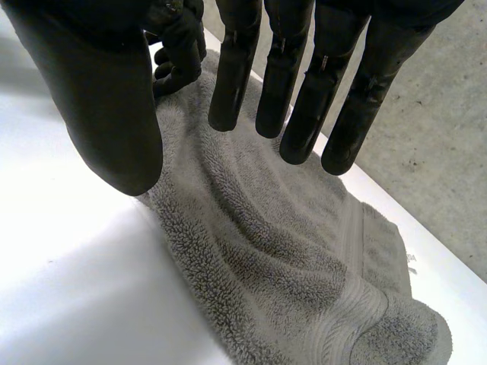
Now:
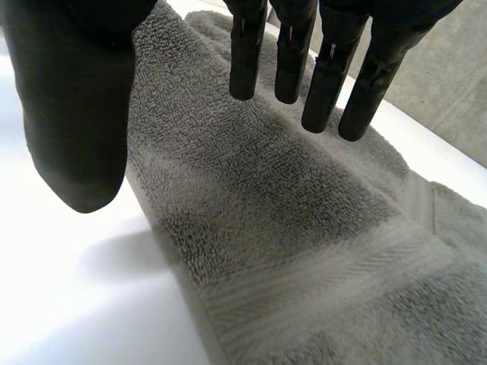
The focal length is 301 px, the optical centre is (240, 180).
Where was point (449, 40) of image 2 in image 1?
hidden
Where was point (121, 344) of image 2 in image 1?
out of view
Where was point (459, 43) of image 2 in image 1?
hidden
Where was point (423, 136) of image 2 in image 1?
hidden
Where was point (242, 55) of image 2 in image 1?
moved
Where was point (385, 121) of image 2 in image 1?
hidden
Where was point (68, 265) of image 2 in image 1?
out of view
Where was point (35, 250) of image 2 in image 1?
out of view
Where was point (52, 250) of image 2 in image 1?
out of view
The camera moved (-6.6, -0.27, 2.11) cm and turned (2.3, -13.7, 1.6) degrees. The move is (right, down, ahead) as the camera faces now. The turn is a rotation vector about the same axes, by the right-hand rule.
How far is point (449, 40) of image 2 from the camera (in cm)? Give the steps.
Same point in image 1: hidden, so can't triangulate
Depth: about 57.7 cm
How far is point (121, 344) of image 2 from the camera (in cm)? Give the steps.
Same point in image 1: out of view, so can't triangulate
Depth: about 12.2 cm
